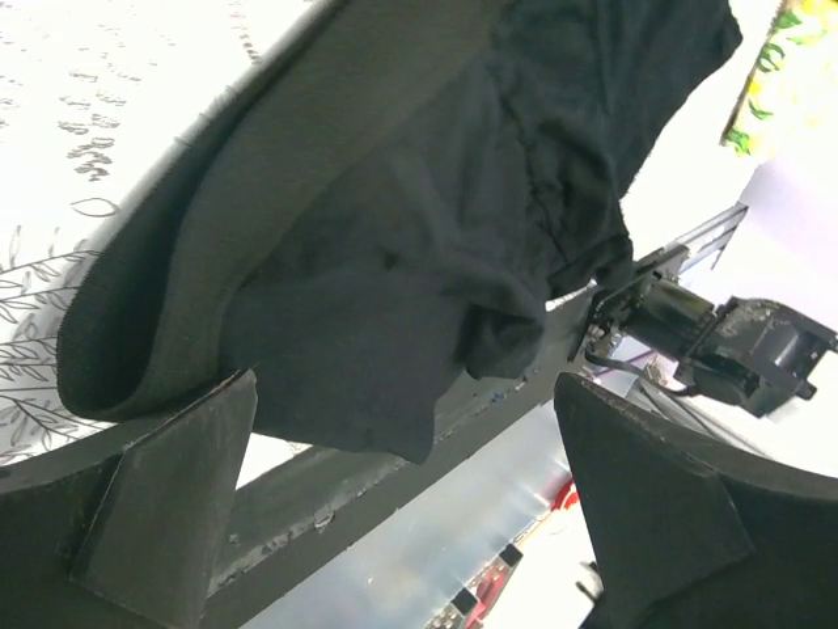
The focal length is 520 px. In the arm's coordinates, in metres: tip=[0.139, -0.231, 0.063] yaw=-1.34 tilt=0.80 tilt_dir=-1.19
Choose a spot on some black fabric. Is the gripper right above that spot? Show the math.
Black fabric: at (414, 271)
Where the gripper would land: (312, 309)
Offset right in the picture ≈ 0.043 m
Offset up in the picture ≈ -0.005 m, ignoring height (the point only appears above the landing spot because of the viewpoint)
Picture right, in the arm's axes = (cos(yaw), sin(yaw)) = (cos(-1.34), sin(-1.34)) = (0.229, -0.973)
Picture up, in the arm's axes = (-sin(yaw), cos(yaw)) = (0.973, 0.229)
Move = offset right × picture right + offset up × picture up = 0.043 × (0.229, -0.973) + (-0.005) × (0.973, 0.229) = (0.005, -0.043) m
New position = tip + move = (0.139, -0.231) + (0.005, -0.043) = (0.144, -0.274) m
Length of the move = √(0.005² + (-0.043)²) = 0.043 m
Lined up (within 0.02 m)? 0.043 ≥ 0.02, so no
